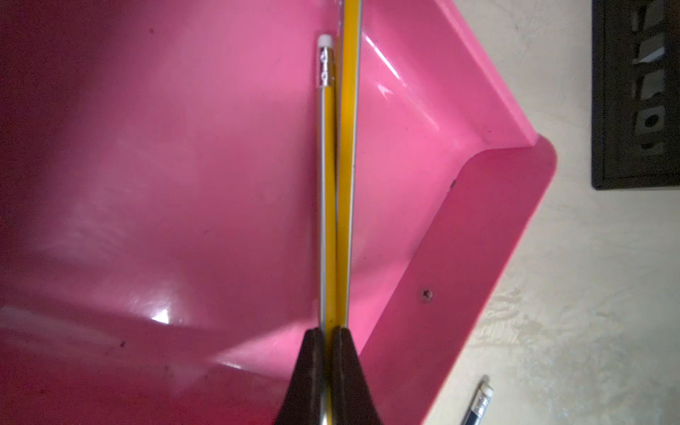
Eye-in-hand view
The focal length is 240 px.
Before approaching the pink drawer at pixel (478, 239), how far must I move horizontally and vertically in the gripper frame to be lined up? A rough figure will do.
Move the gripper 7 cm right and 3 cm up.

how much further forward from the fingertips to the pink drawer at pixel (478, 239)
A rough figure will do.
It's 3 cm.

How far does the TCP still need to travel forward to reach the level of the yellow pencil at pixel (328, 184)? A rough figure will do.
Around 2 cm to go.

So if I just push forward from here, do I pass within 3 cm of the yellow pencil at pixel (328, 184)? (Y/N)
N

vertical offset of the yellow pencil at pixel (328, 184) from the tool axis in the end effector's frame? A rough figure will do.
It's 6 cm up.

